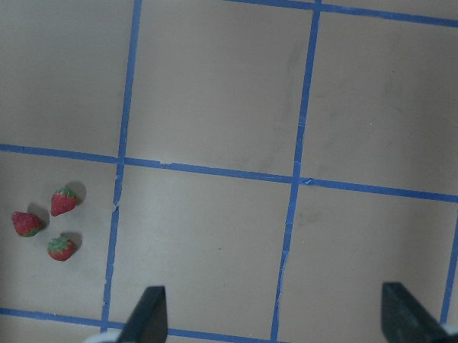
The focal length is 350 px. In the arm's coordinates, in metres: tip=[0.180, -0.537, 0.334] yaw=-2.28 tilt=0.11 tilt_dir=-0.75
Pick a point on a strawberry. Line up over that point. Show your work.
Strawberry: at (27, 224)
Spot straight below the gripper: (255, 207)
Offset right in the picture ≈ -0.304 m
Offset up in the picture ≈ -0.012 m
Picture right, in the arm's axes = (cos(yaw), sin(yaw)) = (cos(-2.28), sin(-2.28)) = (-0.651, -0.759)
Picture up, in the arm's axes = (-sin(yaw), cos(yaw)) = (0.759, -0.651)
Move = offset right · picture right + offset up · picture up = -0.304 · (-0.651, -0.759) + (-0.012) · (0.759, -0.651) = (0.189, 0.239) m
Target = tip + move = (0.180, -0.537) + (0.189, 0.239) = (0.369, -0.298) m
Length of the move = √(0.189² + 0.239²) = 0.305 m
Lined up already (within 0.02 m)? 0.305 ≥ 0.02, so no
